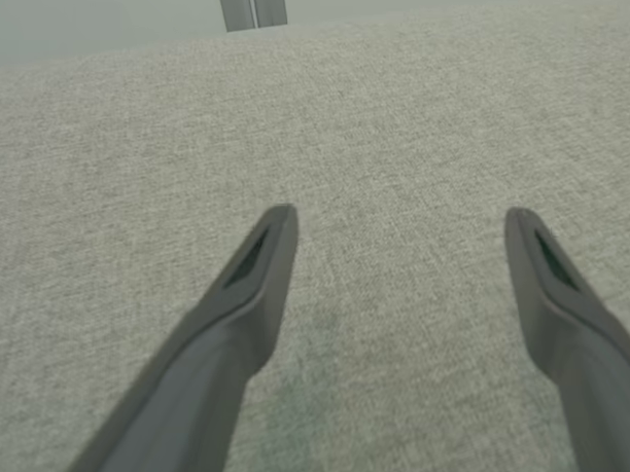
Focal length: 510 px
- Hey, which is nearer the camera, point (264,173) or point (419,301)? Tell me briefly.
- Point (419,301), I think.
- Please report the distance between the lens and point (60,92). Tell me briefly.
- Looks like 24.1 cm.
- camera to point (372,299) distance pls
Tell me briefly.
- Close to 12.6 cm.
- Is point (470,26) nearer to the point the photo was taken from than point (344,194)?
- nope
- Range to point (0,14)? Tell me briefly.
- The camera is 54.5 cm from point (0,14).
